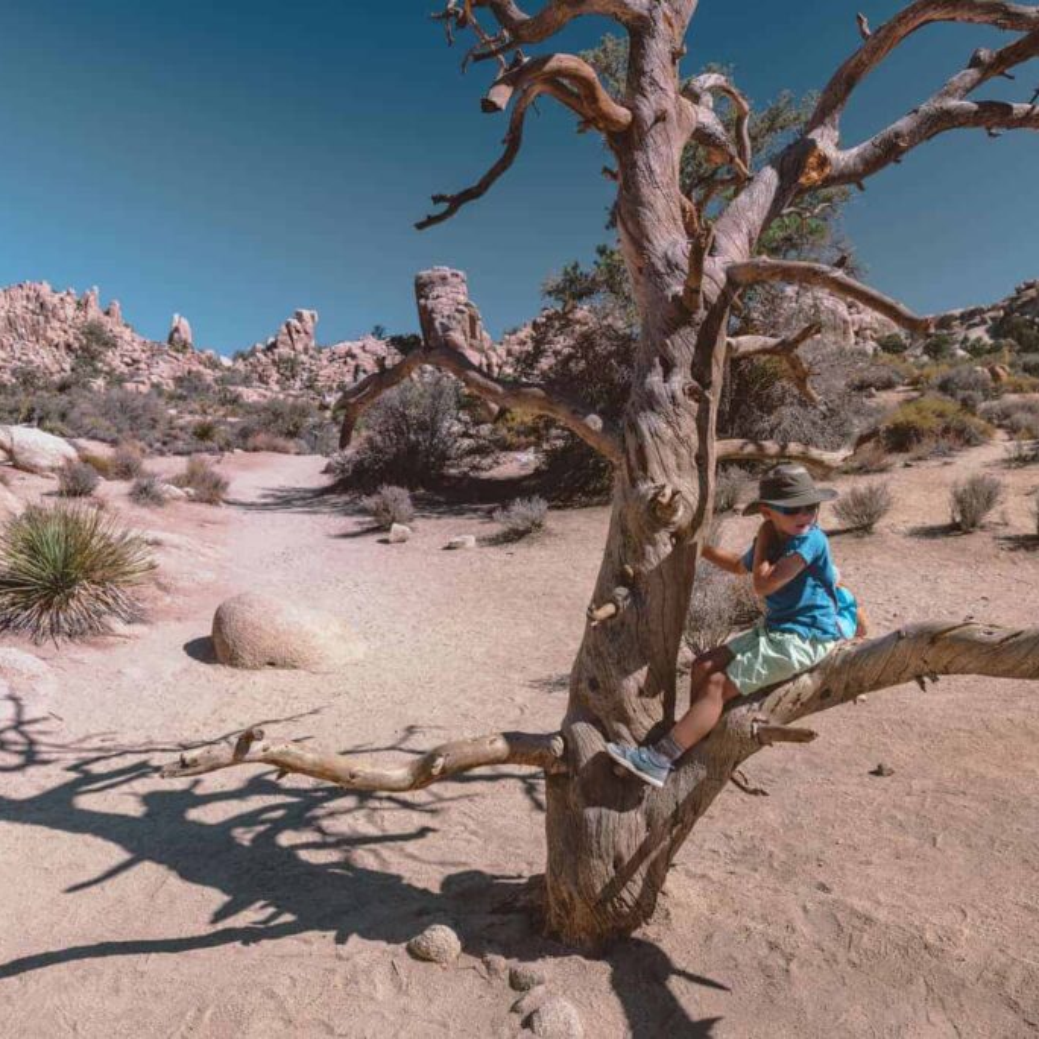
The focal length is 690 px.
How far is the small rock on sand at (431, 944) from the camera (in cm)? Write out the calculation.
Edges: (406, 944), (462, 944)
Actual size ≈ 23.5 cm
Size in the image = 462 − 406 = 56 px
Depth = focal length × actual size / size in the image = 690 × 23.5 / 56 = 289.6 cm
